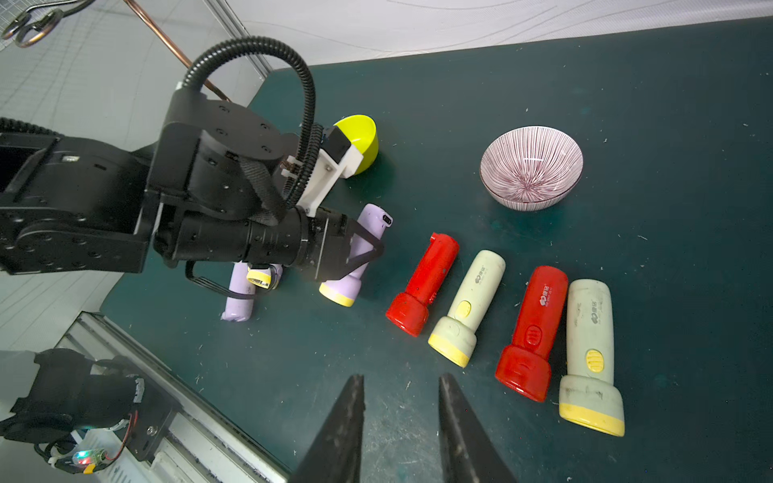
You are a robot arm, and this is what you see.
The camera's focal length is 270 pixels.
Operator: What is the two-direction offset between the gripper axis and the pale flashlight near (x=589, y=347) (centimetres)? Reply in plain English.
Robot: To line the gripper up with the pale flashlight near (x=589, y=347) in its own frame, it should move 17.1 centimetres right and 10.4 centimetres down.
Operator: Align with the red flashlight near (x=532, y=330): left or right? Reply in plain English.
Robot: To bring the tool in line with the red flashlight near (x=532, y=330), nudge it right.
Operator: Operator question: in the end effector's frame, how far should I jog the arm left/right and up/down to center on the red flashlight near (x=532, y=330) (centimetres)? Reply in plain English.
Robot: To line the gripper up with the red flashlight near (x=532, y=330) in its own frame, it should move 13.0 centimetres right and 10.5 centimetres down.
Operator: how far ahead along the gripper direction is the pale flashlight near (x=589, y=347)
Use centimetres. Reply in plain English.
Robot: For the fingertips to be even with the pale flashlight near (x=589, y=347), the arm must advance 11.4 centimetres.
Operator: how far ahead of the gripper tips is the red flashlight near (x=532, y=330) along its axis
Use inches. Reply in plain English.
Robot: Depth-wise, along the approach, the red flashlight near (x=532, y=330) lies in front of the fingers by 5.3 inches.
